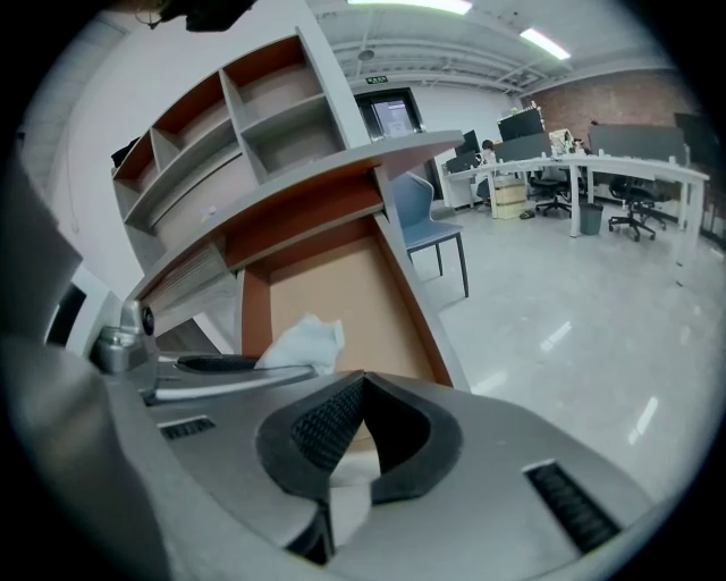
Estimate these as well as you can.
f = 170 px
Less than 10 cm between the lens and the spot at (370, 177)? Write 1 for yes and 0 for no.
0
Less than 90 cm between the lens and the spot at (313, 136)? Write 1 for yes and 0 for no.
1
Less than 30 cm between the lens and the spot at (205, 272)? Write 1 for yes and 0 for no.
1
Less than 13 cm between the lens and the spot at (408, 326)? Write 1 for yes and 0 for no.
0
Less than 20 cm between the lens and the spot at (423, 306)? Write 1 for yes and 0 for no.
1
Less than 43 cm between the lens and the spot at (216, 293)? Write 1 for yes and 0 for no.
1
